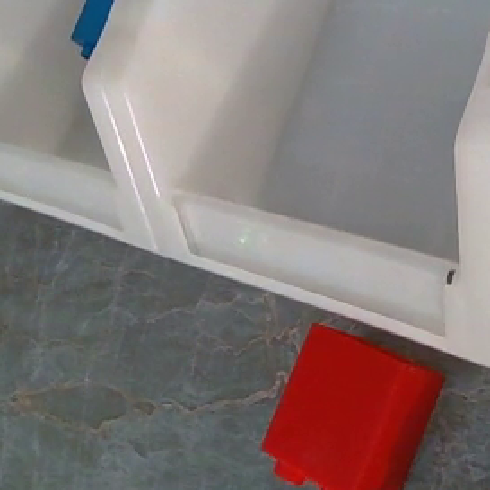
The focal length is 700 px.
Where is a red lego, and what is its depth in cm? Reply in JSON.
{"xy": [354, 419], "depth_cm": 18.5}
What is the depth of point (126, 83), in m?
0.198
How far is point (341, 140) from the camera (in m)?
0.251
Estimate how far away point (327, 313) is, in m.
0.235
